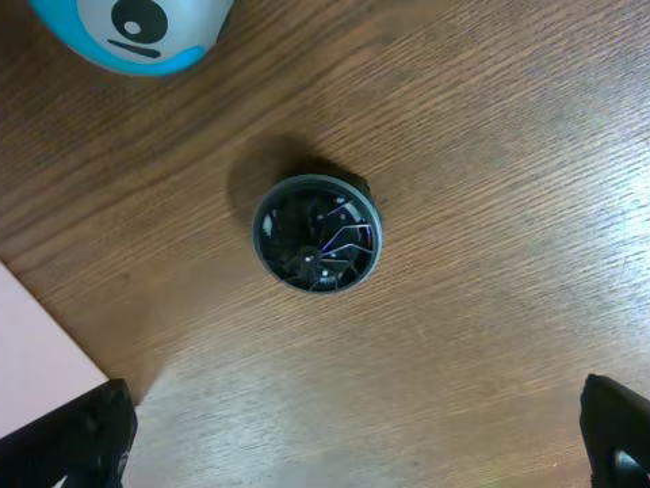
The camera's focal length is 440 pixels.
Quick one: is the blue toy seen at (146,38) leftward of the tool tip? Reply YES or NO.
YES.
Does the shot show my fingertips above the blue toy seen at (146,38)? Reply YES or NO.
NO.
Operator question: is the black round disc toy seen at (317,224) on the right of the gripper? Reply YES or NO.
NO.
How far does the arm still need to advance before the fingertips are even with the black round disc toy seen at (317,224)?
3 in.
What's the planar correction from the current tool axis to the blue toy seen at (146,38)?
Left by 2 in and up by 3 in.
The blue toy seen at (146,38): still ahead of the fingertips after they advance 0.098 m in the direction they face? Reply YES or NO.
NO.
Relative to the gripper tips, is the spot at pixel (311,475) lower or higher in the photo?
Lower.
